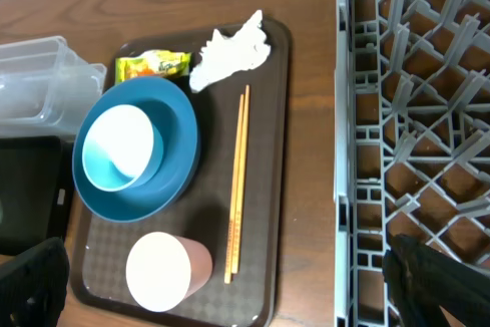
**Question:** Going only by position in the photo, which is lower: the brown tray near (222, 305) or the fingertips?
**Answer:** the brown tray near (222, 305)

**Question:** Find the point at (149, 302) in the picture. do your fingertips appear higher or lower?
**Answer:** higher

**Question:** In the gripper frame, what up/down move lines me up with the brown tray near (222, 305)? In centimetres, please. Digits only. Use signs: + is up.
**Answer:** -26.0

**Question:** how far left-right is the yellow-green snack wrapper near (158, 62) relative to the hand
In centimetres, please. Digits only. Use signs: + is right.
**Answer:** -10.0

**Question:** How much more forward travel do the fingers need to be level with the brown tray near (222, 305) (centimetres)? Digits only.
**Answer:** 19.8

